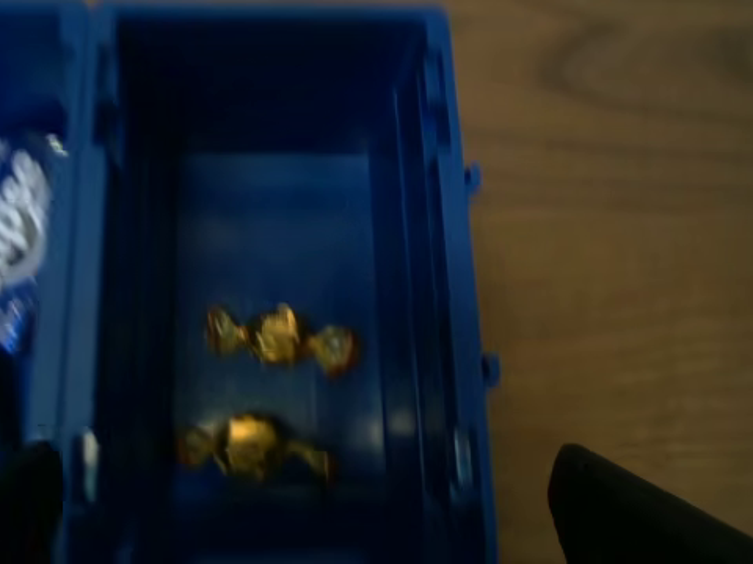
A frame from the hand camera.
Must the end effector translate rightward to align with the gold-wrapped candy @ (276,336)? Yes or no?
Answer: no
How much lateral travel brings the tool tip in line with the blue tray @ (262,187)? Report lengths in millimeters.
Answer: Roughly 23 mm left.
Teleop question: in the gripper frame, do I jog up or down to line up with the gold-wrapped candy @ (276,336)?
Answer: Move down.
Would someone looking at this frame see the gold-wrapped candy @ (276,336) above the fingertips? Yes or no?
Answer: Yes.
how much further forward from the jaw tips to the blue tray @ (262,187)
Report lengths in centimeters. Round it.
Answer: 13 cm along the approach axis.
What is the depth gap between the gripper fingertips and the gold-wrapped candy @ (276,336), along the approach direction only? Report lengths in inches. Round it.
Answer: 3 in from the fingertips.
